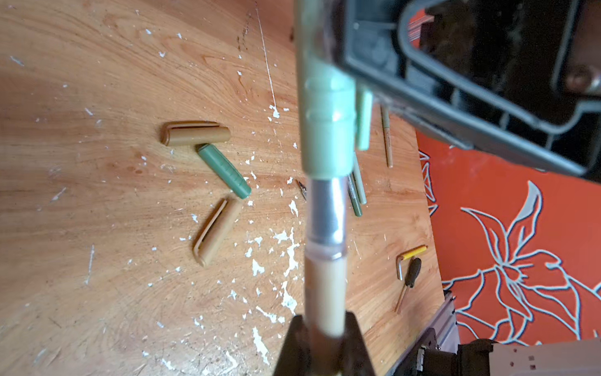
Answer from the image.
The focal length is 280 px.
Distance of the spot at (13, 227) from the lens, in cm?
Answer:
16.1 cm
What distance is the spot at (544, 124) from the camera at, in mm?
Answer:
65 mm
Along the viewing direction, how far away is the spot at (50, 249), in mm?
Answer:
171 mm
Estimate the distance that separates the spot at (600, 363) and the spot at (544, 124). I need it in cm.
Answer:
40.6 cm
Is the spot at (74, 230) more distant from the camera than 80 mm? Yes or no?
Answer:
Yes
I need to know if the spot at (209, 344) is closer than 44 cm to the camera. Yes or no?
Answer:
Yes
